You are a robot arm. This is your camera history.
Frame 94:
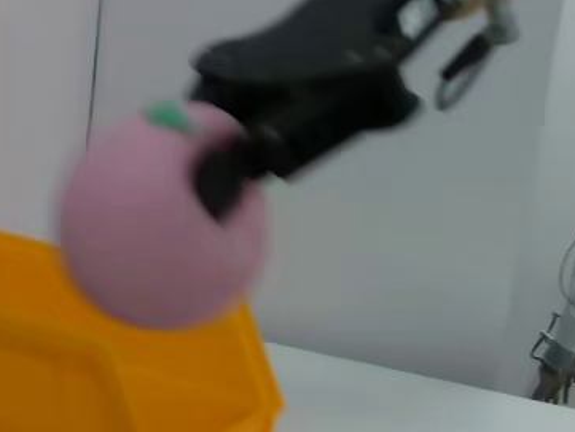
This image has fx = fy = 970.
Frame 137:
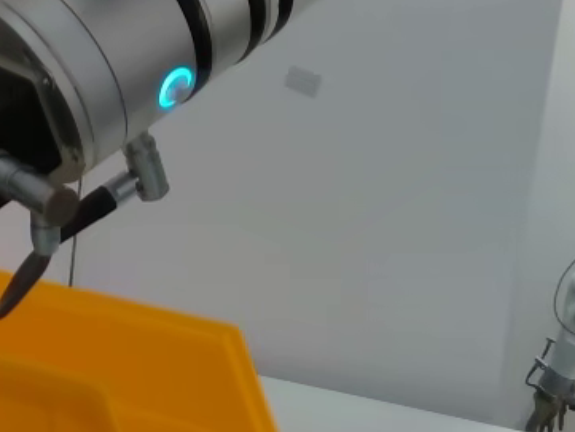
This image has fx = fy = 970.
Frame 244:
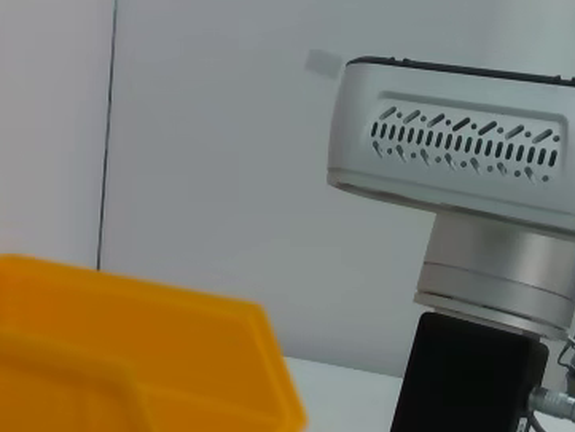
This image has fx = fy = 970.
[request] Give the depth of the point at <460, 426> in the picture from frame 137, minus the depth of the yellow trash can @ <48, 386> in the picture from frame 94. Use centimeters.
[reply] 36.4
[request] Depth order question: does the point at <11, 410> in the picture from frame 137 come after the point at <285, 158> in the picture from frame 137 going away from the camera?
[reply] No.
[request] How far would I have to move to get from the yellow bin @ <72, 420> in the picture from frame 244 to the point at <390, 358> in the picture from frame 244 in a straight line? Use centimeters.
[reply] 48.4
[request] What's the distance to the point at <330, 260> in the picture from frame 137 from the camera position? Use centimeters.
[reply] 87.0
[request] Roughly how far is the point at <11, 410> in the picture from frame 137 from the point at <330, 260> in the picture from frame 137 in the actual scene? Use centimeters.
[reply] 46.9
